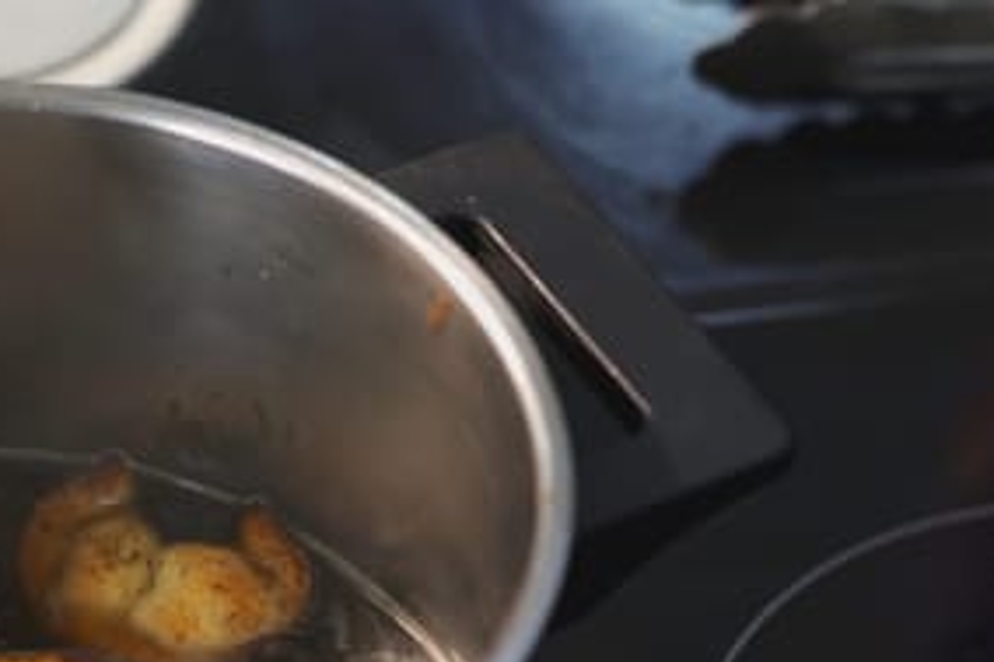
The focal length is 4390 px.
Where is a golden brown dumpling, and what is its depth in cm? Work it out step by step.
Position in the image: (155, 579)
Edges: (22, 548), (299, 611)
Size in the image = √((299 − 22)² + (611 − 548)²) = 284 px
Physical size ≈ 5.6 cm
Depth = focal length × physical size / size in the image = 4390 × 5.6 / 284 = 86.6 cm
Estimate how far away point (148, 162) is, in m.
0.825
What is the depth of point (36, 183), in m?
0.837
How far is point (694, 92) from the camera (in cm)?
103.0
